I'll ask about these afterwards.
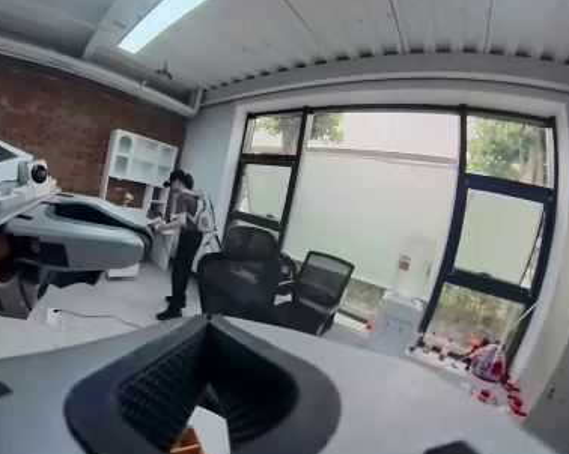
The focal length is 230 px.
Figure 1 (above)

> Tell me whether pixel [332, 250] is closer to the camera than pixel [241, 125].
yes
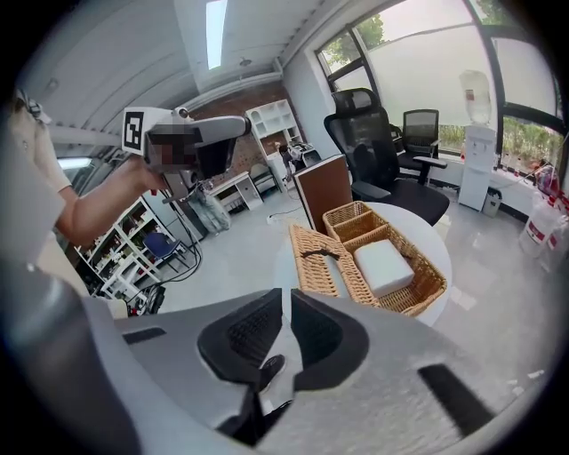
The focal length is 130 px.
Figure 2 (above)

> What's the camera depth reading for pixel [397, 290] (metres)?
0.20 meters
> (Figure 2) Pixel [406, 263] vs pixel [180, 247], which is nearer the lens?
pixel [406, 263]
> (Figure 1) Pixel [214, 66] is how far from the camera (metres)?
2.40 meters
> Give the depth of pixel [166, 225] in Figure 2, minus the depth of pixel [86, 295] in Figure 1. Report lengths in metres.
0.45 meters
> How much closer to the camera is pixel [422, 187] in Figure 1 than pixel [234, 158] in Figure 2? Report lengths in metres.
0.63 meters
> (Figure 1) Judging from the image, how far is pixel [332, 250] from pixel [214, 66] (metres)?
2.68 meters
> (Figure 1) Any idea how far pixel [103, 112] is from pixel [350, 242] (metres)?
3.59 meters
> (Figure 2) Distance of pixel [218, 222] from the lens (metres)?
2.51 meters
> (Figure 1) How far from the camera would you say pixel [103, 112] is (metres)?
2.19 meters
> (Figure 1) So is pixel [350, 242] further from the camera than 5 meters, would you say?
no
